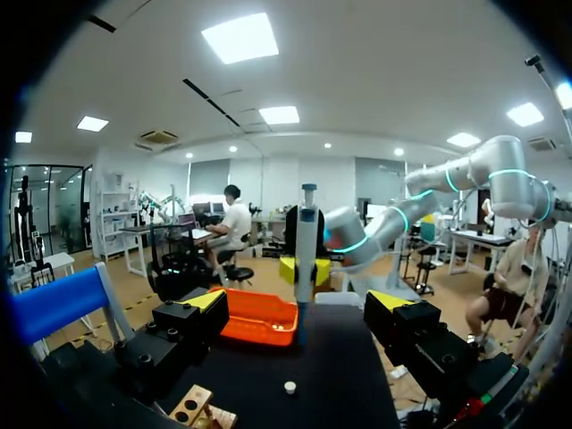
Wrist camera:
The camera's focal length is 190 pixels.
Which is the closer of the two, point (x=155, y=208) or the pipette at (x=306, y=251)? the pipette at (x=306, y=251)
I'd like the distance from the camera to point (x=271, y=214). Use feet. ~14.0 feet
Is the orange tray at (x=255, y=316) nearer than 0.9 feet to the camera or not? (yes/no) no
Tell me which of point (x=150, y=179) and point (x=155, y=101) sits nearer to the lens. point (x=155, y=101)
